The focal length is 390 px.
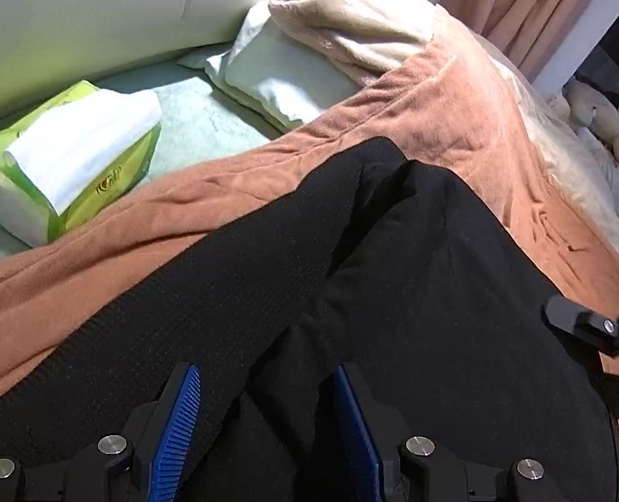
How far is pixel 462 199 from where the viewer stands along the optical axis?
21.4cm

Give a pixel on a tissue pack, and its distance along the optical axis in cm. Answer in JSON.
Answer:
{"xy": [67, 170], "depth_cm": 19.5}

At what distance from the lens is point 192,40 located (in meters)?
0.375

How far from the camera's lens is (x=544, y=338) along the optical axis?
6.48 inches

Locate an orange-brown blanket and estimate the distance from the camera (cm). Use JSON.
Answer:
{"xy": [85, 288], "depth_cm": 20.8}

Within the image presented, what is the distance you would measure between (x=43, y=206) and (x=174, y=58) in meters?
0.325

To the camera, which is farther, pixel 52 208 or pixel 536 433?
pixel 52 208

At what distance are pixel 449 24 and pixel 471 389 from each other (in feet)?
2.396

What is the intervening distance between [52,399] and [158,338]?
4.3 cm

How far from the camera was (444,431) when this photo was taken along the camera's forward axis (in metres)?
0.121

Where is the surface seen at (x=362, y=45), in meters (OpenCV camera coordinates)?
(0.064, -0.226, 0.379)

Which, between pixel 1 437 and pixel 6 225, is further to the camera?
pixel 6 225

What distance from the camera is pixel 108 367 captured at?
0.107 metres

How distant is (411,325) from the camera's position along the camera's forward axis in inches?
5.84

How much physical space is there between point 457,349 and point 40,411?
0.156 meters

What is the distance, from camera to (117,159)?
0.241m

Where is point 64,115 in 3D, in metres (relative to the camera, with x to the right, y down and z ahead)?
(-0.156, -0.092, 0.202)

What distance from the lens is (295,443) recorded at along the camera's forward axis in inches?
4.17

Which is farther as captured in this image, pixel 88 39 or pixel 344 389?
pixel 88 39
